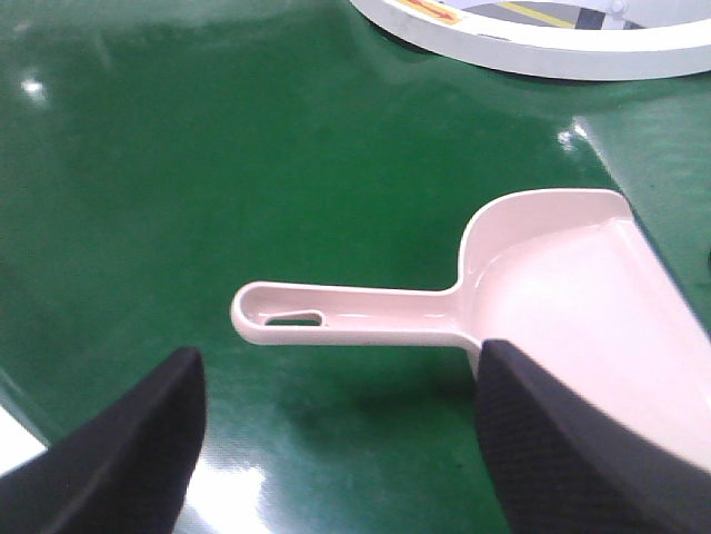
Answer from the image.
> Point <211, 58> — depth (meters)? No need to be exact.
about 0.60 meters
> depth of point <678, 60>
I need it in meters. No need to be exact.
about 0.53 meters
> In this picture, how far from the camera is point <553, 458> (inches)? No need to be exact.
about 3 inches
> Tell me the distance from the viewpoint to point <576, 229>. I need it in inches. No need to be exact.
about 16 inches
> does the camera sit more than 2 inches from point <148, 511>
yes
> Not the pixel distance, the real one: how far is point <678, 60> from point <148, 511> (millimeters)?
about 607 millimeters
